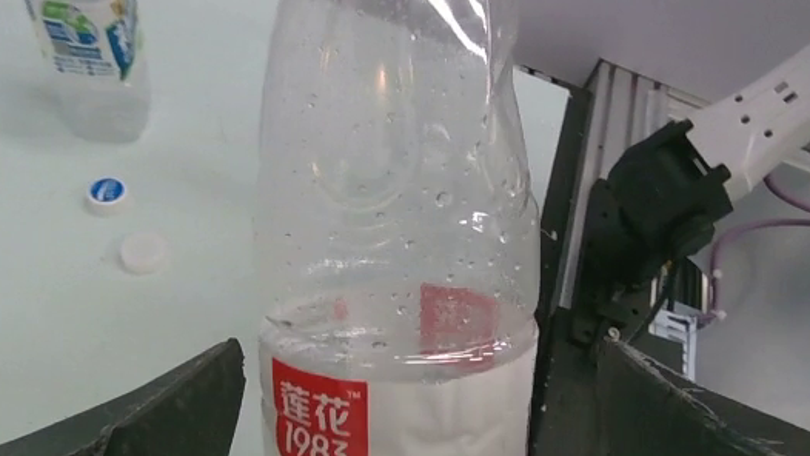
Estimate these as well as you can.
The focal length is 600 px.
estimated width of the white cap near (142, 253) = 35 millimetres
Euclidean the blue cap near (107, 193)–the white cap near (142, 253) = 60 millimetres
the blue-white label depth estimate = 422 millimetres
